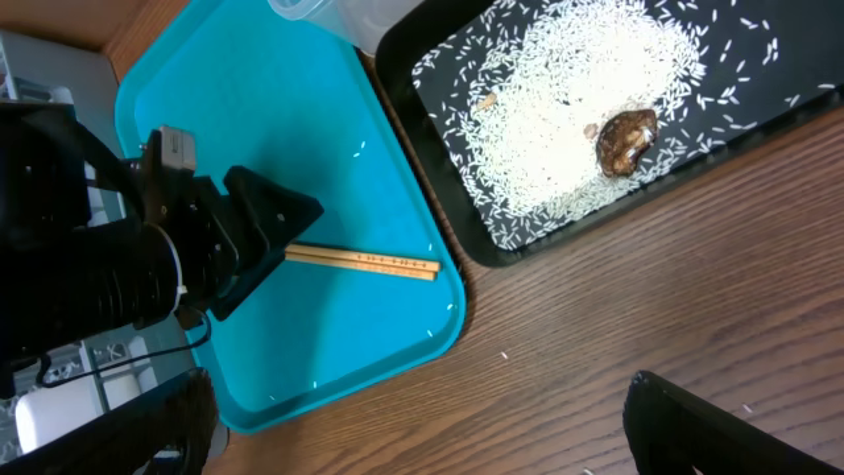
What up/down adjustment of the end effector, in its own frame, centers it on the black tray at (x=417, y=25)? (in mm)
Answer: 81 up
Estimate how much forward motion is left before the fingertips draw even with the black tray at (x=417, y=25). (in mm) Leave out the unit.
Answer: 270
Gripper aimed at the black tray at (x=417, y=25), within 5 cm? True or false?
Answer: False
